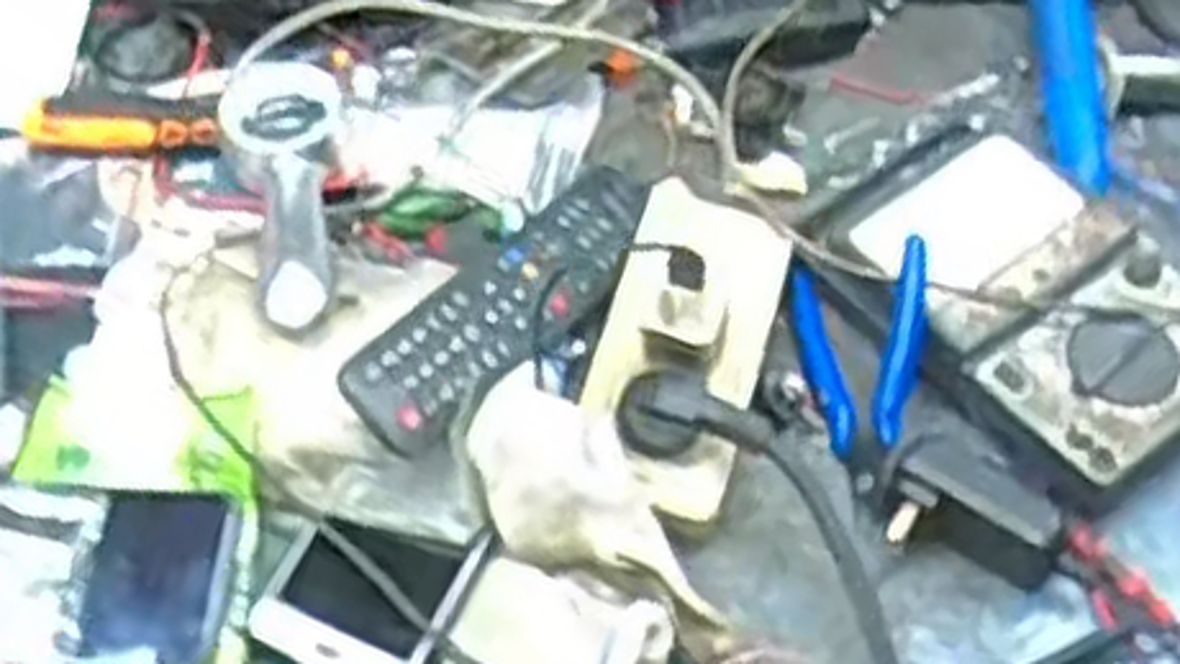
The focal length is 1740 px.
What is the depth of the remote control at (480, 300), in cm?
78.5
